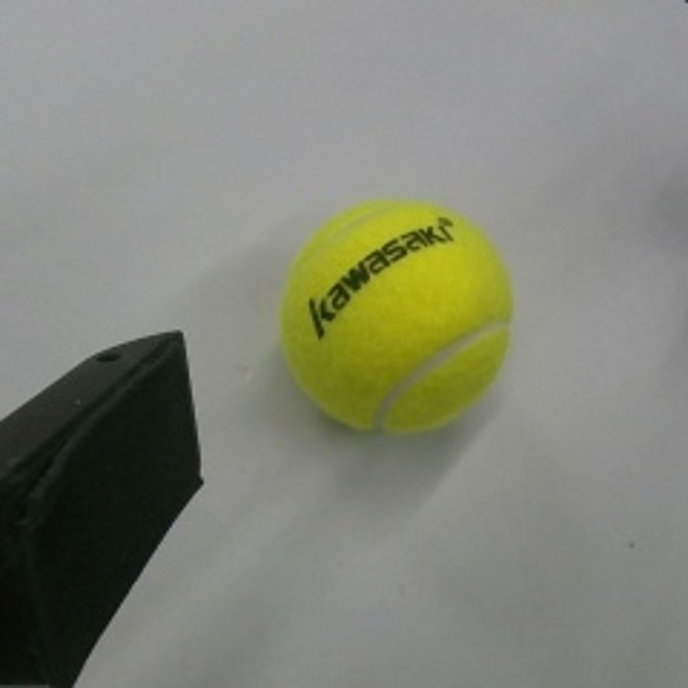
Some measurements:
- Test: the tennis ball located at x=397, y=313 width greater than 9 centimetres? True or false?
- False.
